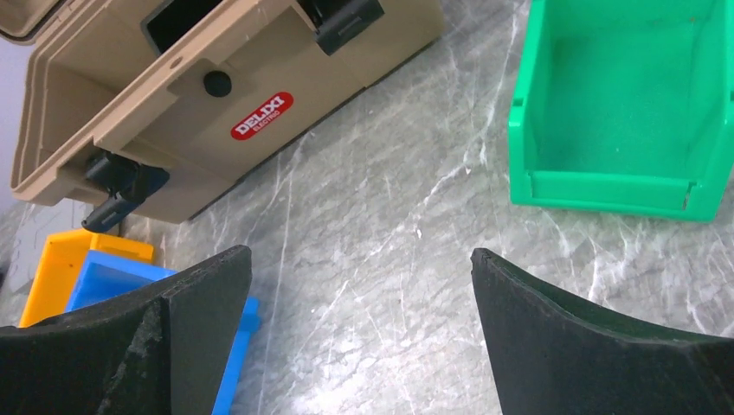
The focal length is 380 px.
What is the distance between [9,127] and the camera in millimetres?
624

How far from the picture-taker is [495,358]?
0.12 metres

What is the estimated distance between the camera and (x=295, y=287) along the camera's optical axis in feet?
1.27

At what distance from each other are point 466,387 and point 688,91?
279mm

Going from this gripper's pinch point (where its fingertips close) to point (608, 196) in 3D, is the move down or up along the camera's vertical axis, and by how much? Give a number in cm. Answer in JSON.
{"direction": "up", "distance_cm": 2.5}

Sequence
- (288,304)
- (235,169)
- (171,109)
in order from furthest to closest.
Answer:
(235,169) → (288,304) → (171,109)

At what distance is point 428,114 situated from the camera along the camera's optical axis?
14.95 inches

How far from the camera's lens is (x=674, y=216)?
0.24 m

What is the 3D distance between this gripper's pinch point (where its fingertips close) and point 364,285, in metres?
0.21

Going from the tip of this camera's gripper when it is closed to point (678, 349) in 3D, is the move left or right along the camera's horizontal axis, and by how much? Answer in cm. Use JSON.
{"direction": "right", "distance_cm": 4.4}

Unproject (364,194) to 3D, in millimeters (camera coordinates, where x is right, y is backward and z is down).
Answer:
(-9, -384, -12)

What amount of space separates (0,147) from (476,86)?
31.82 inches

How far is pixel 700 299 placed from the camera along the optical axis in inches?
9.51

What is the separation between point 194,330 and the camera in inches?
3.99

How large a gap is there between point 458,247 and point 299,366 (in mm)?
188

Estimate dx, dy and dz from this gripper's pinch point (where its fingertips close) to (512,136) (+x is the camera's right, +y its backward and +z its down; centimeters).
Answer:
(10.1, -10.7, -6.6)

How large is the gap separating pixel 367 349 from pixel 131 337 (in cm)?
27.8

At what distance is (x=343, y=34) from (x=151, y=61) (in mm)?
376

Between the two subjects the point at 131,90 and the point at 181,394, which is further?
the point at 131,90

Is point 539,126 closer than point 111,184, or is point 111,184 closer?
point 539,126

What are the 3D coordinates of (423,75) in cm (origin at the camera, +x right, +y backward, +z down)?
(5.3, -39.7, -13.8)

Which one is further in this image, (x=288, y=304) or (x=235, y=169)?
(x=235, y=169)

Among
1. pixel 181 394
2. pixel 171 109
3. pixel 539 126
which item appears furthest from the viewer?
pixel 171 109

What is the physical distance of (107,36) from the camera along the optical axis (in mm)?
455

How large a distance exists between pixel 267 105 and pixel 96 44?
26.4cm

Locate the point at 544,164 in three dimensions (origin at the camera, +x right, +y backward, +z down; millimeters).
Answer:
(140, -309, -34)

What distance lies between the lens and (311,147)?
0.44m
